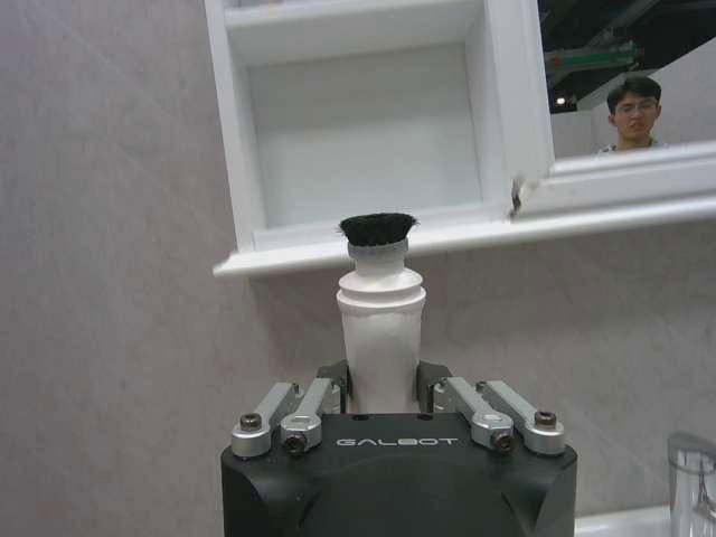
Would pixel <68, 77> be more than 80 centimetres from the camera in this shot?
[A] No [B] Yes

[A]

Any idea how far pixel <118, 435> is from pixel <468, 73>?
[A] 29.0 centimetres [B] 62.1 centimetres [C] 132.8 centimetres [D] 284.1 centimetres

[B]

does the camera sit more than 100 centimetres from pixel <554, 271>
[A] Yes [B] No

[B]

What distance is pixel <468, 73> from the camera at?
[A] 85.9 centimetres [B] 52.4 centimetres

[B]

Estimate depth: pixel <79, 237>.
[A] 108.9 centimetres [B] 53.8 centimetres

[B]

